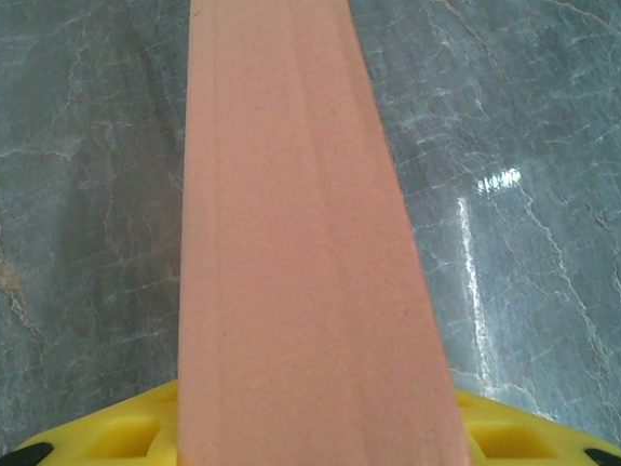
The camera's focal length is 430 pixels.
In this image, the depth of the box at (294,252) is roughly 7.1 centimetres.
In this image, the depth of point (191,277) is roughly 7.1 centimetres.
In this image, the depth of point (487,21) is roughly 26.0 centimetres.
